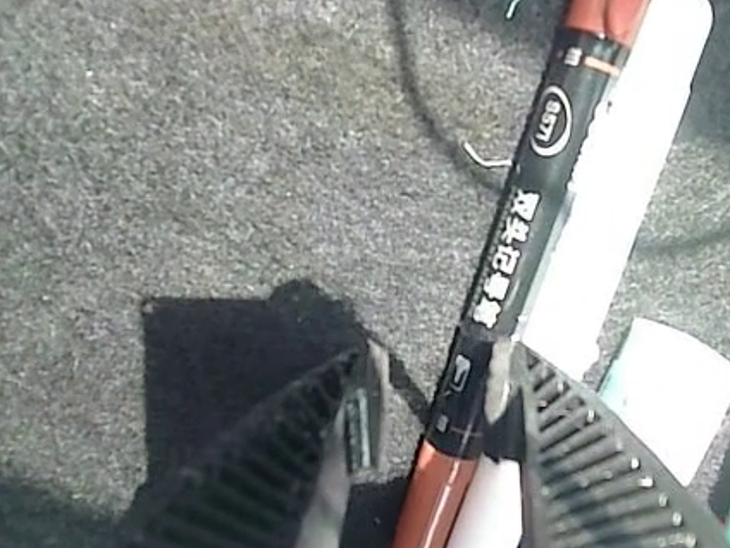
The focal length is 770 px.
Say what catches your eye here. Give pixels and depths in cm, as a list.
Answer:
- counter (131,104): 13.4 cm
- pen (560,138): 13.2 cm

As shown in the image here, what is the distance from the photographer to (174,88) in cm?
13.3

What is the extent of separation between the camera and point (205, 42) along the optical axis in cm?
13.1

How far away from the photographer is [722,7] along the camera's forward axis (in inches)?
5.02

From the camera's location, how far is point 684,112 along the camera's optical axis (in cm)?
13.1

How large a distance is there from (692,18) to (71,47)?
4.05 inches

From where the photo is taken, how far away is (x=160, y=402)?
0.470 ft

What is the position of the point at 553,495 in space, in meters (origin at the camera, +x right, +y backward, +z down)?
(0.023, -0.094, 0.027)

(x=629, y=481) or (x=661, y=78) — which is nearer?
(x=629, y=481)

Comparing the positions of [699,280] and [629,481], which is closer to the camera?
[629,481]

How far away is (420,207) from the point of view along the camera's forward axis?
0.445 ft

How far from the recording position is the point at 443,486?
0.467 ft

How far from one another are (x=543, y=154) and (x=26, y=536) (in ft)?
0.379

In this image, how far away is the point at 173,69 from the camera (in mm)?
132

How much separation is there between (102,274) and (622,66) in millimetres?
96

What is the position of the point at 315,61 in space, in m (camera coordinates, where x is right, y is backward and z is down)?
(-0.008, -0.131, -0.036)

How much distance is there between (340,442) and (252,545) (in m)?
0.028
